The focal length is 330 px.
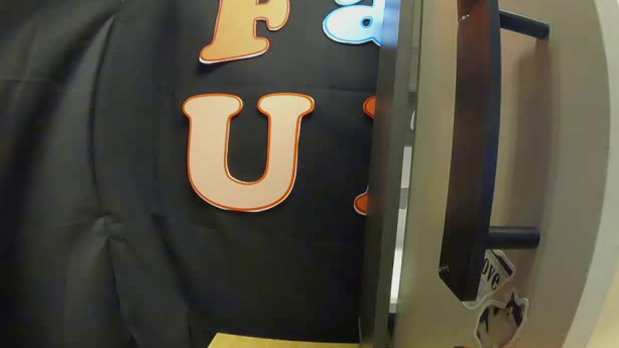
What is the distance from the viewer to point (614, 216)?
71 mm

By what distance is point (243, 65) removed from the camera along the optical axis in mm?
699

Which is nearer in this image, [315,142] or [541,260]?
[541,260]

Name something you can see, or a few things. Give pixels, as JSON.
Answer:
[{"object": "shoe cabinet", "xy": [383, 175]}]

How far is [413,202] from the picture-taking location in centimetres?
31.6

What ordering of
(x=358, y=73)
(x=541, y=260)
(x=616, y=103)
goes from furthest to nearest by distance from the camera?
(x=358, y=73) → (x=541, y=260) → (x=616, y=103)

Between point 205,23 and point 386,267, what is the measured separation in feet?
2.55

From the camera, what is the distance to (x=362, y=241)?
2.245 feet

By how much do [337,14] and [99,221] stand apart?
790 millimetres

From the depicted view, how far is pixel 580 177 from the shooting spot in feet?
0.28

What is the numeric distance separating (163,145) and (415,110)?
61.3 cm

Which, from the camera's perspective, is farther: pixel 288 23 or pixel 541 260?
pixel 288 23

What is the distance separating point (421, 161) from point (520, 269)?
0.640 ft

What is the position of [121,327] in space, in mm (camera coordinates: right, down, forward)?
(-515, 412, 642)

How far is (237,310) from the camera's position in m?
0.72

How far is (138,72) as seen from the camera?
727 millimetres

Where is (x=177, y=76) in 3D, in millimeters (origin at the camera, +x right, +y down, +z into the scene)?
(-333, -276, 721)

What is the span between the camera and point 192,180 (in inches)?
27.76
